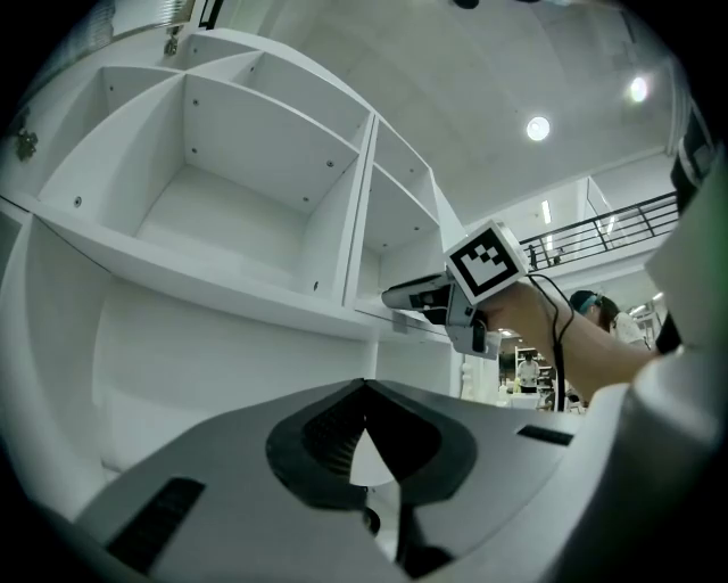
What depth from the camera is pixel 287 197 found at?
0.397m

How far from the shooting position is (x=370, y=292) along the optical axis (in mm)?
557

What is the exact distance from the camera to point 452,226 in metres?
1.296

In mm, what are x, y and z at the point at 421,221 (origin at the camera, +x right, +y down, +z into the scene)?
(162, -203, 447)

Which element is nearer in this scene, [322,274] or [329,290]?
[329,290]

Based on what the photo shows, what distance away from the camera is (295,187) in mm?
367

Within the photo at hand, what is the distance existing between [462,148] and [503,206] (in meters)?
1.627

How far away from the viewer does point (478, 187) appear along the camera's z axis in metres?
3.246

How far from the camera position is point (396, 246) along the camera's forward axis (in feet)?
1.866

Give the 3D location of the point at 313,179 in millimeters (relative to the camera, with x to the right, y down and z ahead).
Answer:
(-118, -267, 349)

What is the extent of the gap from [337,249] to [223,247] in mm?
282

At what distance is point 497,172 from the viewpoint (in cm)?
273.5

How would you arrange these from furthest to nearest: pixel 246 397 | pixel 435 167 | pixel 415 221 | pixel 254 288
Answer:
pixel 435 167 → pixel 415 221 → pixel 246 397 → pixel 254 288

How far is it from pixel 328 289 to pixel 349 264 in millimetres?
44

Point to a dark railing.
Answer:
[620, 224]

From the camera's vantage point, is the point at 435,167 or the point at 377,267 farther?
the point at 435,167

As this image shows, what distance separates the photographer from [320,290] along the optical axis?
0.247m

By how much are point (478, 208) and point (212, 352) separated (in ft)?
16.131
